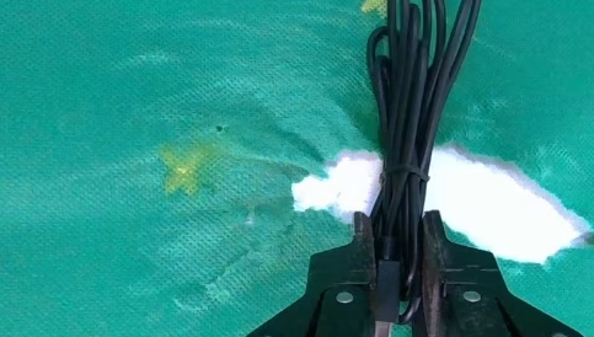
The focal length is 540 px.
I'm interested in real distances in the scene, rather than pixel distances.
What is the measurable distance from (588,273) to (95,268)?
0.598 feet

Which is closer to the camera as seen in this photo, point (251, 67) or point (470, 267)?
point (470, 267)

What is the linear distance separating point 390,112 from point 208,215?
2.77 inches

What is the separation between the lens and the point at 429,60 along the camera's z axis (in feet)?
0.591

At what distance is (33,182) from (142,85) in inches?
1.83

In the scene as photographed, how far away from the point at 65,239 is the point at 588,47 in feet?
0.689

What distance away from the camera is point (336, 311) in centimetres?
10.5

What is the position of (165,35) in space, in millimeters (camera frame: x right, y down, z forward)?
(-44, -45, 195)

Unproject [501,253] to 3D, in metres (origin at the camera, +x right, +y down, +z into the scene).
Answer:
(0.078, 0.033, 0.196)

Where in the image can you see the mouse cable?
(415, 67)

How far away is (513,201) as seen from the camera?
20.0cm

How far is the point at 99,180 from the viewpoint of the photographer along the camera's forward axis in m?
0.185

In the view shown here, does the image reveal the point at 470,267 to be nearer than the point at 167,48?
Yes

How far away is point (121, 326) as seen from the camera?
177 mm

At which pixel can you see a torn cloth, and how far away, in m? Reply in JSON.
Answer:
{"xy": [22, 165], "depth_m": 0.183}

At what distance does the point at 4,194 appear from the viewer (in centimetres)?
18.1

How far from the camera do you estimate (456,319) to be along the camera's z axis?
10.1cm

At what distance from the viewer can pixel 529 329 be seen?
0.320 ft
